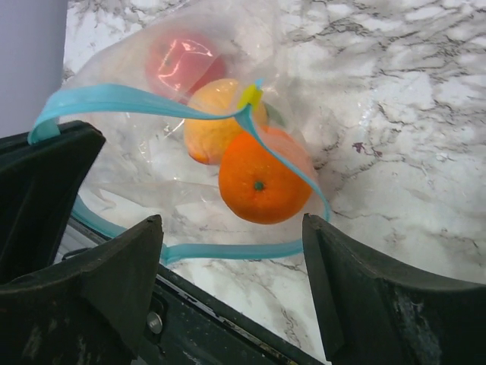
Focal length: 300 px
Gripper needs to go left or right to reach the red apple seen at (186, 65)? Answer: The red apple seen at (186, 65)? left.
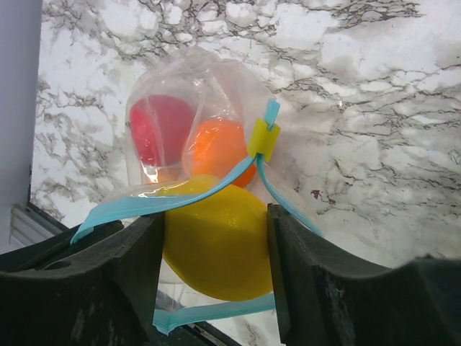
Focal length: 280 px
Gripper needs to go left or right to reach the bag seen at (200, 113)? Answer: The bag seen at (200, 113)? left.
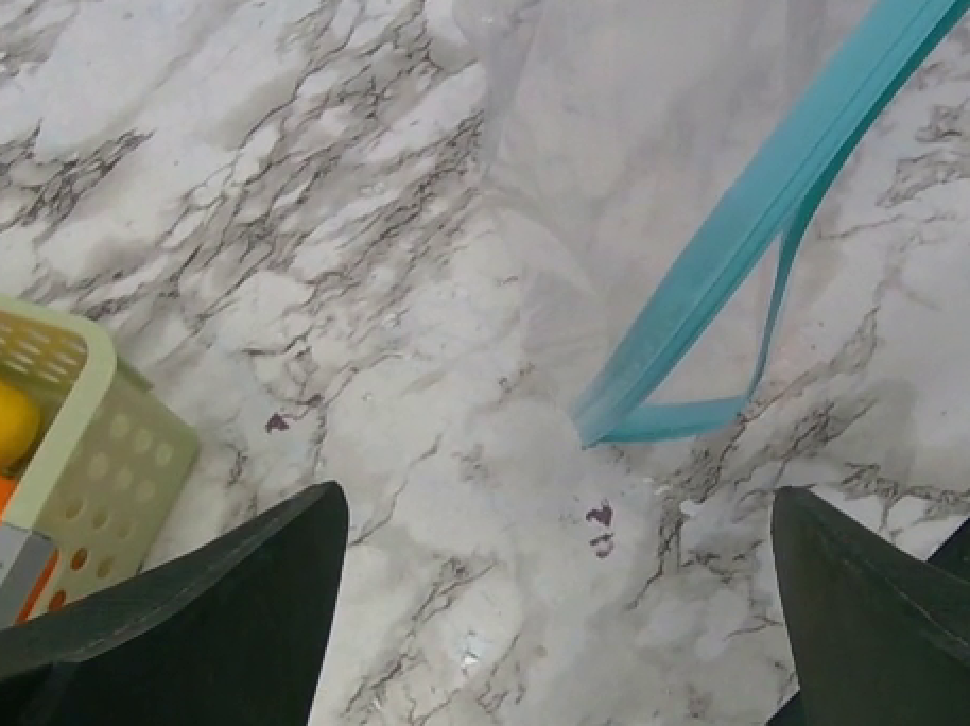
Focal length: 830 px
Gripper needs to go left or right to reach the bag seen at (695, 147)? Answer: The bag seen at (695, 147)? right.
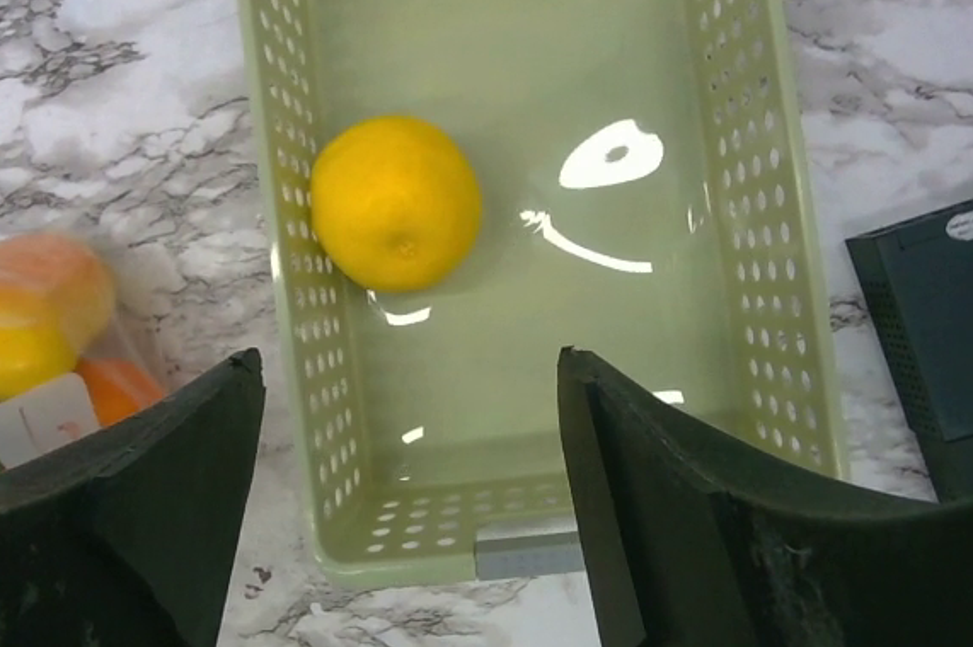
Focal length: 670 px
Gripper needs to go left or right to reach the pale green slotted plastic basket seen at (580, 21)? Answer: The pale green slotted plastic basket seen at (580, 21)? right.
